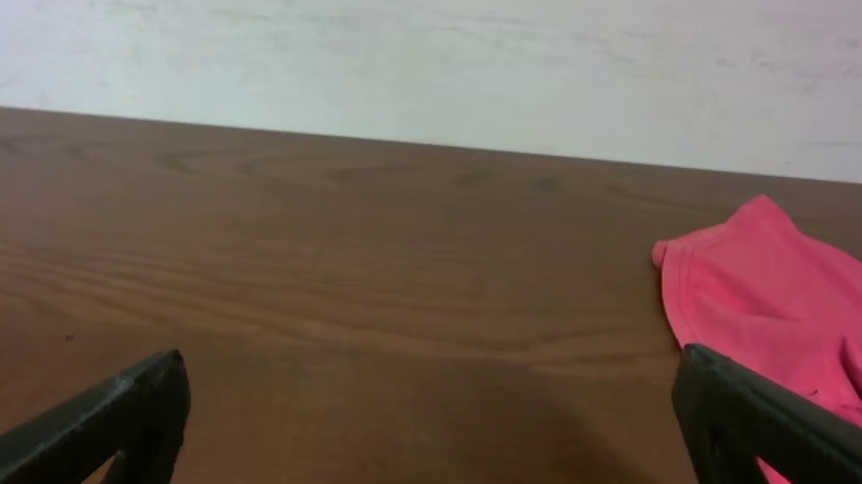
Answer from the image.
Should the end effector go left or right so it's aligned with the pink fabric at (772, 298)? right
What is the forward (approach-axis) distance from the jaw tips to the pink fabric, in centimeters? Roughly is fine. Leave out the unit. 23
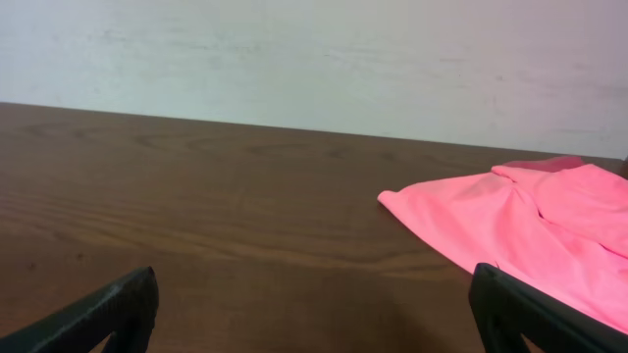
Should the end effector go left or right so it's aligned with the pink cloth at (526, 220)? right
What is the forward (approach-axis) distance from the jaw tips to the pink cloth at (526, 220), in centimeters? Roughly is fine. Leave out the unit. 25
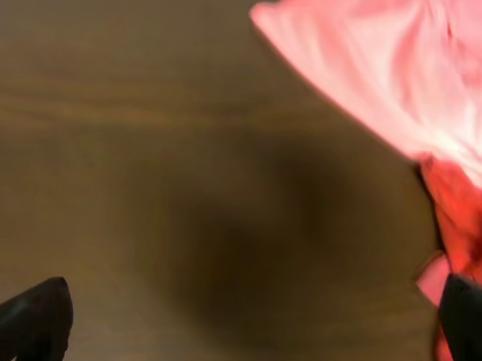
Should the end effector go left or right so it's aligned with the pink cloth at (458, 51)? right
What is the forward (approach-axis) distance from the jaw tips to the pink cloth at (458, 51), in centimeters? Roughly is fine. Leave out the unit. 31
